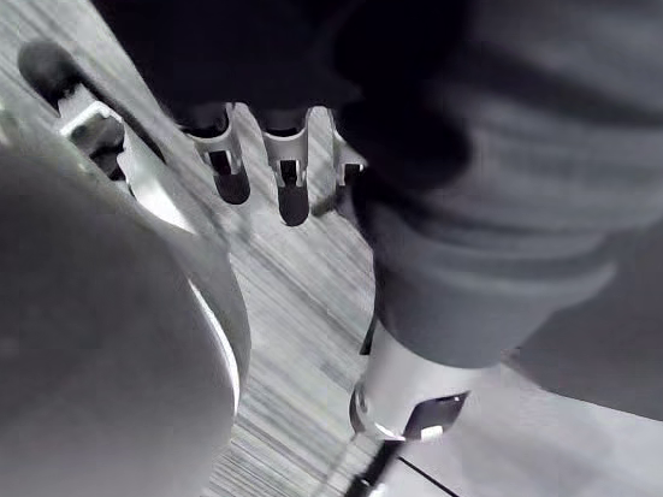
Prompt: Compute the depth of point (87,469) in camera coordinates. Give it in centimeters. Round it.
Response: approx. 10 centimeters

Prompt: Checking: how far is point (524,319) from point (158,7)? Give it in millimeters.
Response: approx. 85 millimeters

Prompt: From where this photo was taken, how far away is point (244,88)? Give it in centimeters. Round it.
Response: approx. 8 centimeters

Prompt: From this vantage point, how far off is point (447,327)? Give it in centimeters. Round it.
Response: approx. 8 centimeters

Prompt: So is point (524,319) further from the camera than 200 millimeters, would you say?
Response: no

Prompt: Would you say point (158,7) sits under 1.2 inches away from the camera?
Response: no

